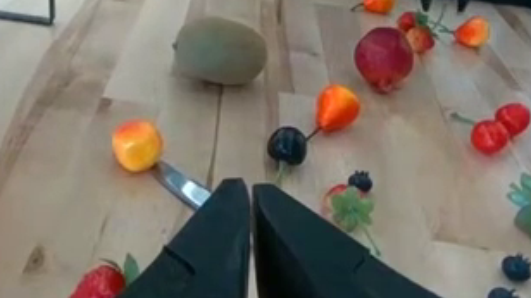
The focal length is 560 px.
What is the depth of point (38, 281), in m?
0.270
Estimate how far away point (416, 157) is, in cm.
39.0
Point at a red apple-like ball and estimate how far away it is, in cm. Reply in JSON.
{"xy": [385, 52], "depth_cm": 44.9}
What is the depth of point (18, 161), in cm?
34.2
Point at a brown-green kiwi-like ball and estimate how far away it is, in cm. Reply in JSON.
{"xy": [219, 47], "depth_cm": 42.2}
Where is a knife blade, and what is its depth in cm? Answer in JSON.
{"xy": [188, 190], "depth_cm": 33.1}
